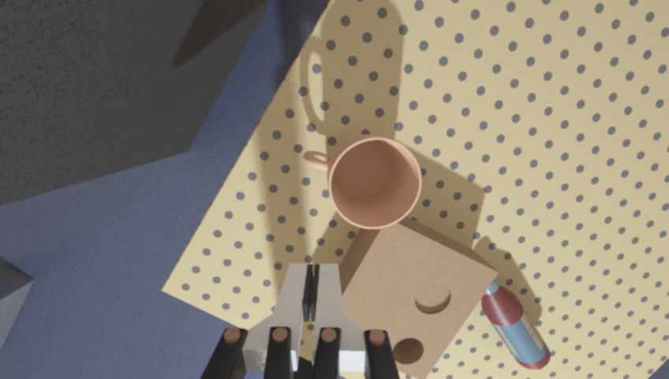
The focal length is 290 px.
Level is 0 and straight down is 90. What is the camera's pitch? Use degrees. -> 75
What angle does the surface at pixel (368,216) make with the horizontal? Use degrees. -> 89
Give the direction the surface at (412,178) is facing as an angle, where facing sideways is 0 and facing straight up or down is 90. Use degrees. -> 0
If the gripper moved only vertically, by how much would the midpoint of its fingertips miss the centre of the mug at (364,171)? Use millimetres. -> 61
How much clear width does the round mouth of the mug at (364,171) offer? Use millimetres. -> 88
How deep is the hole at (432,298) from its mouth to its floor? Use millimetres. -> 6
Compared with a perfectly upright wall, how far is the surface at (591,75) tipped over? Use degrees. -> 90
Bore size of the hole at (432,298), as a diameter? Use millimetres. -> 47
